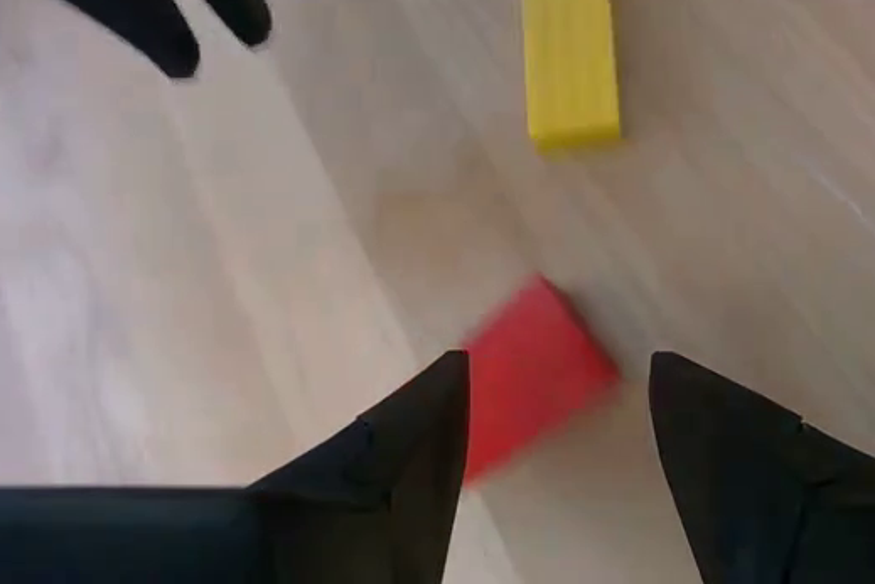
(1) Estimate the distance from the fingertips to the short red block at (536,373). Answer in a sentence.
Solution: The distance from the fingertips to the short red block at (536,373) is 17 millimetres.
